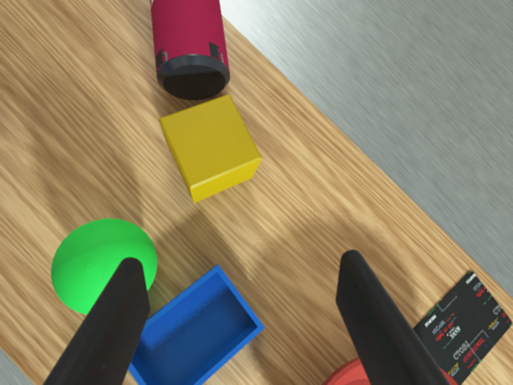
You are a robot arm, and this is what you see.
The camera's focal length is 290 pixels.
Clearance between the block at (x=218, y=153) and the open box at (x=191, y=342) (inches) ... 2
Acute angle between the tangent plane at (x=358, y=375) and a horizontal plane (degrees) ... 38
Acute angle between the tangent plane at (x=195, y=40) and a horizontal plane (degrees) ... 6
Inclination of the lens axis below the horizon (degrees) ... 74
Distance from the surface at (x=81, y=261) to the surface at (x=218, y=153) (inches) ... 4
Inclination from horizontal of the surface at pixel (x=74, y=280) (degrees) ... 22
